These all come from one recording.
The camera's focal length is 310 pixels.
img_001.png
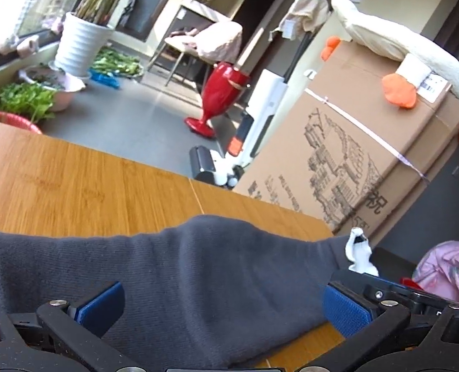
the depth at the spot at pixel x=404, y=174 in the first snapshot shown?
587 mm

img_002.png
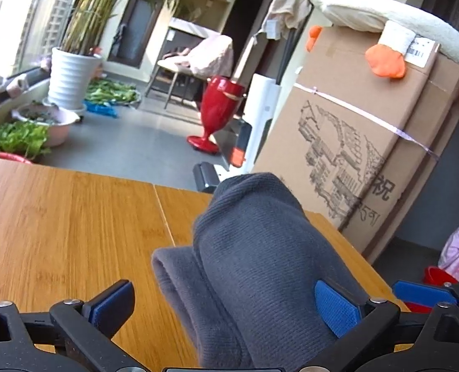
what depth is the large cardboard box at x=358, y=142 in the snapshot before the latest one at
650 mm

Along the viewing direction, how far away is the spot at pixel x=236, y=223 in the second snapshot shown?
164 mm

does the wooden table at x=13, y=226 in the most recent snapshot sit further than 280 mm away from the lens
no

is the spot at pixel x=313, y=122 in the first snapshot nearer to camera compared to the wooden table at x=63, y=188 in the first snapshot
no

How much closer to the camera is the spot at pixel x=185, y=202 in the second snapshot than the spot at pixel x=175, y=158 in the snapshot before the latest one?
1329 mm

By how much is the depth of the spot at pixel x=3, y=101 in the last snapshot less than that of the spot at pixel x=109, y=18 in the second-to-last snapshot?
493 mm

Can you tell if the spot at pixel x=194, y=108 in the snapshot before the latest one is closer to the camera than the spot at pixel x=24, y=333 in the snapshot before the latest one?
no

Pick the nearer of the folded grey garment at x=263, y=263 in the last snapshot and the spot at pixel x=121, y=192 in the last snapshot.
the folded grey garment at x=263, y=263 in the last snapshot

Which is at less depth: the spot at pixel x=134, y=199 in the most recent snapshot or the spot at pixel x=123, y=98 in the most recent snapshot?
the spot at pixel x=134, y=199 in the most recent snapshot

